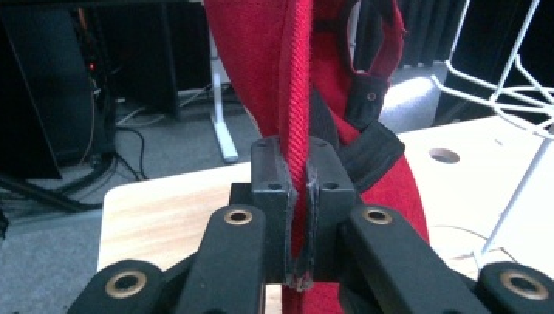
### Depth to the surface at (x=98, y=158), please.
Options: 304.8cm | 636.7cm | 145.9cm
145.9cm

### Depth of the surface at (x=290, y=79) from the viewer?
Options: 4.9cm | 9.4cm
9.4cm

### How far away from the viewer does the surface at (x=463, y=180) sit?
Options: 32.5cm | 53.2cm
53.2cm

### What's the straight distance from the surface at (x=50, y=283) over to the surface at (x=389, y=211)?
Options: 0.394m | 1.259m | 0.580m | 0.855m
1.259m

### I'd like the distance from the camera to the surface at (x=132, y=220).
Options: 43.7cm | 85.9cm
43.7cm

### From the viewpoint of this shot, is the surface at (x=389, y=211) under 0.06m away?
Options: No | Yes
No

